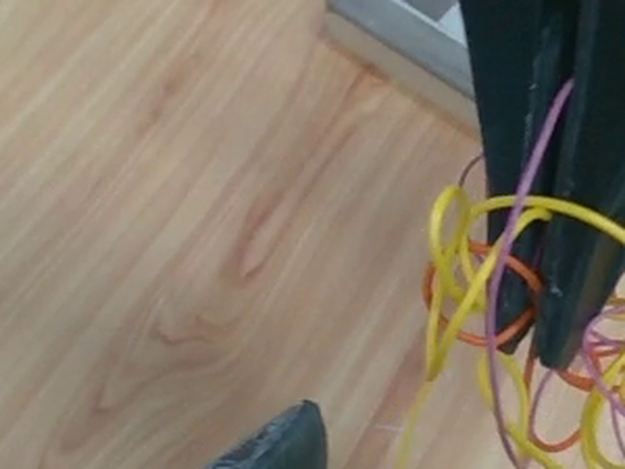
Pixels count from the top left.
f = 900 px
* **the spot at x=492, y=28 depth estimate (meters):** 0.149
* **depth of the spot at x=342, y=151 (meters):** 0.461
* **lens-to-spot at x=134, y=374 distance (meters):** 0.411
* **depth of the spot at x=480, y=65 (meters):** 0.154
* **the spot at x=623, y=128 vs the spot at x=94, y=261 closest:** spot at x=623, y=128
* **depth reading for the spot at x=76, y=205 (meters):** 0.451
